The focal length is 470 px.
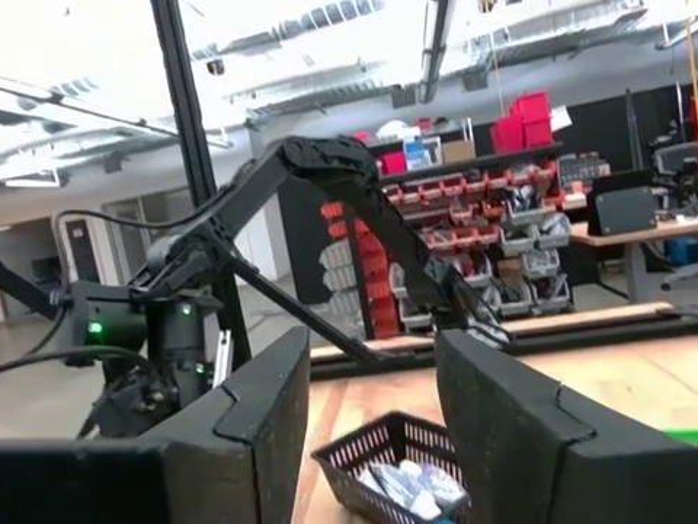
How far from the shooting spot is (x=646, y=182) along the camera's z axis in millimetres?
2029

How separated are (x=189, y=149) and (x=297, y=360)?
0.730 meters

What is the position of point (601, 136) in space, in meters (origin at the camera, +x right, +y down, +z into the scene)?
(2.165, -1.082, 4.161)

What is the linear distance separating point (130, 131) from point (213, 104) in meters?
0.907

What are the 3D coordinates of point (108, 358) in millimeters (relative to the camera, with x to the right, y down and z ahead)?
(-207, 83, 393)

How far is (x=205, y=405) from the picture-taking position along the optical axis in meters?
0.068

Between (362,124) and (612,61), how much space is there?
2336 millimetres

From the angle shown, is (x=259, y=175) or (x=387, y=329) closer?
(x=259, y=175)

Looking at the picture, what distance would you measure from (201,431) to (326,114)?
4842 mm

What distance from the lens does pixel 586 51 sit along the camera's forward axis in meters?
4.446

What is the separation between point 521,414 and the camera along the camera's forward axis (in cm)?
6.8

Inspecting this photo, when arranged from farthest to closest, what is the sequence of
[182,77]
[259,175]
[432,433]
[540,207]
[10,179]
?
[10,179] → [540,207] → [182,77] → [259,175] → [432,433]

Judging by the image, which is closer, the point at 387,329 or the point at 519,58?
the point at 387,329

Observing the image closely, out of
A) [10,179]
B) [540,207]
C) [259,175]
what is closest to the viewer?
[259,175]

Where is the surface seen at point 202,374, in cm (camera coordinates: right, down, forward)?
(-13.7, 10.5, 43.2)

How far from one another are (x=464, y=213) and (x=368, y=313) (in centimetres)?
68.7

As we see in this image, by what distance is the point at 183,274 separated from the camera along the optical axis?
447mm

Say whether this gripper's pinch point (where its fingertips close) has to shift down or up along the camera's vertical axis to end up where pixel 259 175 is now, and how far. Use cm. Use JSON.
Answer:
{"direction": "up", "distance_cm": 11.7}

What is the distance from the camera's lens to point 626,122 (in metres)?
4.140

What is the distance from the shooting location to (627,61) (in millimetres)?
4401

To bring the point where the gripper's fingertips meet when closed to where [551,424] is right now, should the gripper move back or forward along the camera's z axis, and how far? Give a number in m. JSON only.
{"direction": "back", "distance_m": 0.047}

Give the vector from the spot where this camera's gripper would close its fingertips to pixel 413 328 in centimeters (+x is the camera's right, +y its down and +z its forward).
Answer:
(29.9, 29.6, 215.4)

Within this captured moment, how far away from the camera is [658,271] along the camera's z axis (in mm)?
3496

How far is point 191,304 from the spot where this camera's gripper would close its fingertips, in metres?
0.374

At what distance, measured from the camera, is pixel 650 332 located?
2.237ft

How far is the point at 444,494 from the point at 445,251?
1969 millimetres
